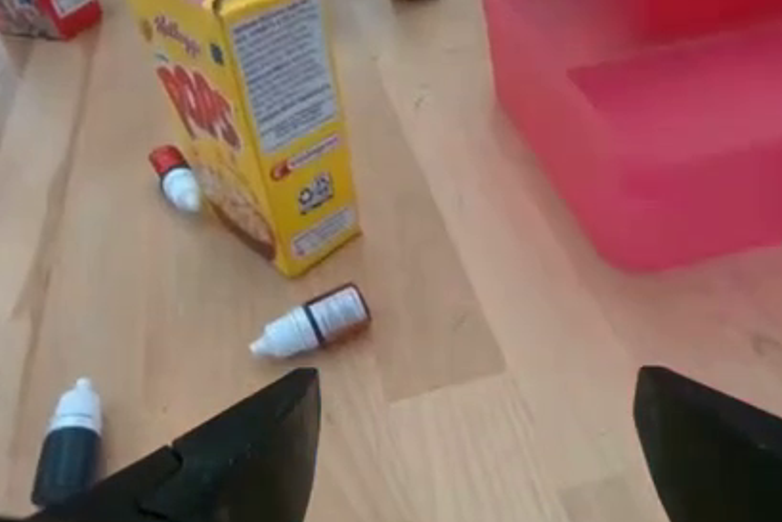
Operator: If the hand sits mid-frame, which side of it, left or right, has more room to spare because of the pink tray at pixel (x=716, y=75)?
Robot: left
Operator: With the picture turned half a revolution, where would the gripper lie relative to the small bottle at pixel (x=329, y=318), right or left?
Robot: left
